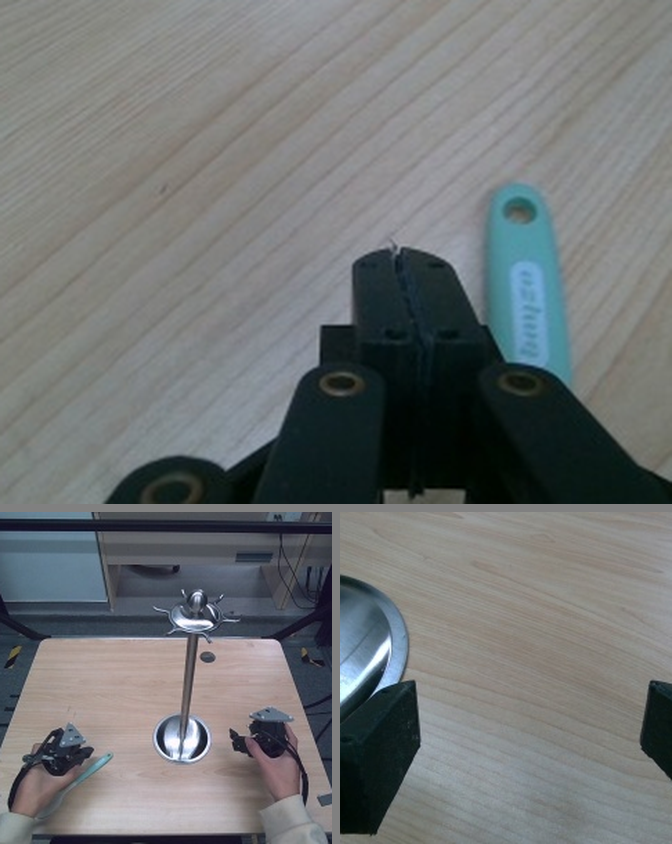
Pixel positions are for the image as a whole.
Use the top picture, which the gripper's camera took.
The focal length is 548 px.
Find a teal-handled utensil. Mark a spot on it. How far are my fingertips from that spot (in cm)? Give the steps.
Where the fingertips would meet: pixel (386, 301), depth ≈ 11.4 cm
Teal-handled utensil: pixel (529, 293), depth ≈ 12.6 cm
Forward = object depth − fingertip depth = 12.6 − 11.4 = 1.2 cm
Right of the fingertips ≈ 3.4 cm
Down from the fingertips ≈ -0.1 cm
Total distance = √(forward² + right² + down²) = √(1.2² + 3.4² + (-0.1)²) = 3.6 cm
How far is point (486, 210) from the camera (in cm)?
14.1
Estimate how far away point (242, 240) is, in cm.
14.5
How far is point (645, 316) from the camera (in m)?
0.13
